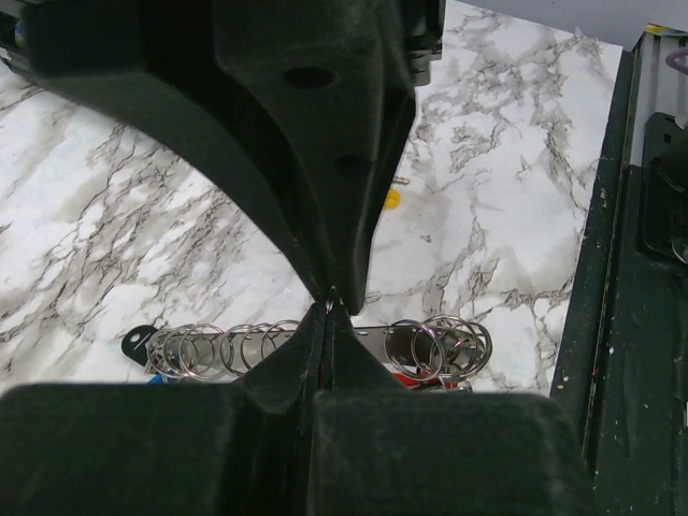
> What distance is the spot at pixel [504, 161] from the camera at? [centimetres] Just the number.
37.3
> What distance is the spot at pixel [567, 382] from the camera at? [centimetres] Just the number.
26.0
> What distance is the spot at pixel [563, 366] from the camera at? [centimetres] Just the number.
26.6
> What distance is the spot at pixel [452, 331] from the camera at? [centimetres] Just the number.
25.6
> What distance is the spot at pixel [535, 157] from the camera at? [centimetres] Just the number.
37.9
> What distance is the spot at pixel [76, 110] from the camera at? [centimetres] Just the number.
37.5
